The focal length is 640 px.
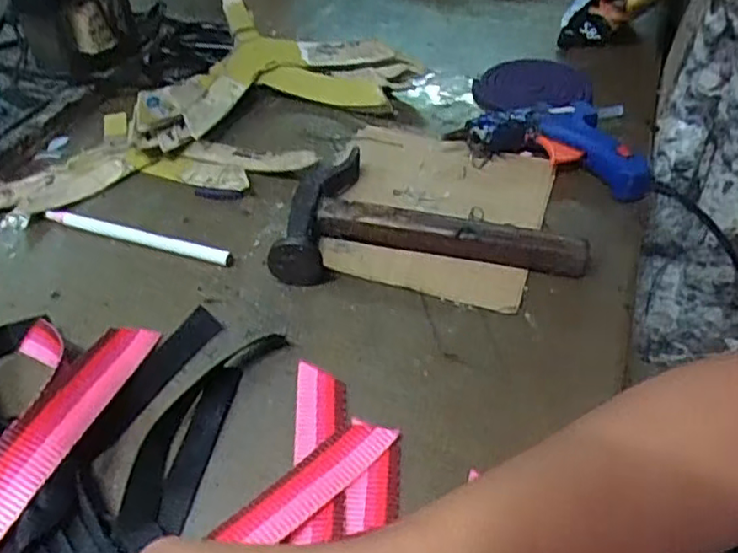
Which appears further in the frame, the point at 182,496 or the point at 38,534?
the point at 182,496

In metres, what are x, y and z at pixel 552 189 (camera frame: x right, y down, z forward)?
(0.130, -0.062, 0.455)

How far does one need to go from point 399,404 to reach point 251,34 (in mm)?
378

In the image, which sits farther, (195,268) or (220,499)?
(195,268)

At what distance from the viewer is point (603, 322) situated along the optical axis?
1.223ft

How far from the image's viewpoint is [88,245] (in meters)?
0.428

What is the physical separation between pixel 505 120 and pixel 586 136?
0.060m

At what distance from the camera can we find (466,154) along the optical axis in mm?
482

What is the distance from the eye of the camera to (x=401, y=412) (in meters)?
0.329

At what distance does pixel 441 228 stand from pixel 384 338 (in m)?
0.083

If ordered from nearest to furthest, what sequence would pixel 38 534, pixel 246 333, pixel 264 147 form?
pixel 38 534
pixel 246 333
pixel 264 147

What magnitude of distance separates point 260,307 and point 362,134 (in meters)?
0.194

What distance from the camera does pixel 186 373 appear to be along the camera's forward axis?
353 mm

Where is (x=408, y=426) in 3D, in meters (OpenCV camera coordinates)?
(0.020, 0.076, 0.323)

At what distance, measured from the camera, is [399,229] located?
1.323 ft

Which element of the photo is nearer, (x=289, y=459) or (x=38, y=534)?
(x=38, y=534)

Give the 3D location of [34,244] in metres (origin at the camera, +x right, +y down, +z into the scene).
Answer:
(-0.223, -0.022, 0.430)

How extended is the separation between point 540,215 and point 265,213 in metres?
0.190

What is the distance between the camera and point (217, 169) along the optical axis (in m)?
0.479

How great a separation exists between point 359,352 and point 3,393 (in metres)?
0.194

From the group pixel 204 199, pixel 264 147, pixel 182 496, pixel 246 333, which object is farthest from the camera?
pixel 264 147

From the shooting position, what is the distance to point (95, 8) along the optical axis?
0.529m

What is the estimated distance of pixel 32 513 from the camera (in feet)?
0.892
